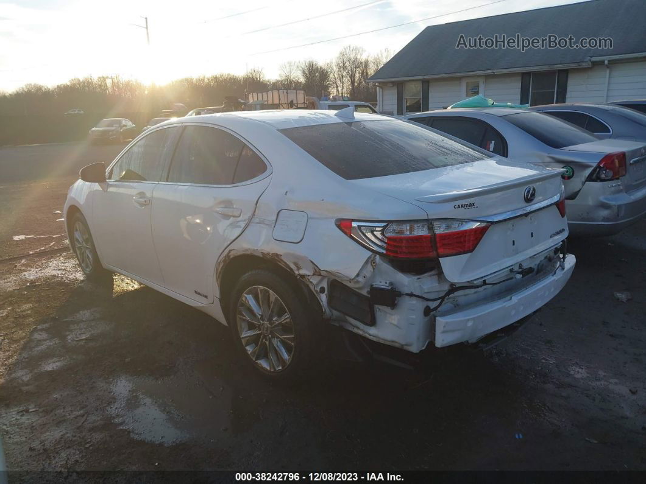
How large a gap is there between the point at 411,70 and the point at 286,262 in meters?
21.7

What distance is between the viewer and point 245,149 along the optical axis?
342cm

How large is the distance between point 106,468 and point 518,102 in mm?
20749

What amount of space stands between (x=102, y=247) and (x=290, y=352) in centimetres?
265

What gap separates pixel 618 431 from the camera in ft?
9.23

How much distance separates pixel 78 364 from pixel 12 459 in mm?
1049

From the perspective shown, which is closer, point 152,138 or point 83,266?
point 152,138

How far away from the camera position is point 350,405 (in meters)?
3.14

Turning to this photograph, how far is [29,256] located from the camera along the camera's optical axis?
667 cm

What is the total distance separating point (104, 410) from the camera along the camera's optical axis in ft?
10.5

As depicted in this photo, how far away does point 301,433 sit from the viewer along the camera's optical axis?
9.48 ft

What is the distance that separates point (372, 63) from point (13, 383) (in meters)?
82.0

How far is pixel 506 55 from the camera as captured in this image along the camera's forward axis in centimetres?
2083

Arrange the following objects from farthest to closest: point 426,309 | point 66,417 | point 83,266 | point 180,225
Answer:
point 83,266, point 180,225, point 66,417, point 426,309

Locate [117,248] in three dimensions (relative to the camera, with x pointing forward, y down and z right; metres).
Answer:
(4.65, 0.06, -1.82)

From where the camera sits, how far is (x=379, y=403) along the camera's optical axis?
316cm

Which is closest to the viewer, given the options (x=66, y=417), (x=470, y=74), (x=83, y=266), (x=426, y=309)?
(x=426, y=309)

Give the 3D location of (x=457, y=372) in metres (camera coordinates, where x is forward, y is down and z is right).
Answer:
(3.48, 0.87, 0.89)

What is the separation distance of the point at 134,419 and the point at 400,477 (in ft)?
5.24

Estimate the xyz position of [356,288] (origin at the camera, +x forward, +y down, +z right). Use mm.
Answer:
(2629, 232, 170)

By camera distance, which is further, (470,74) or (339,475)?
(470,74)

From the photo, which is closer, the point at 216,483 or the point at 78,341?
the point at 216,483

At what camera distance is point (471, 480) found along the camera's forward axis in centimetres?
250
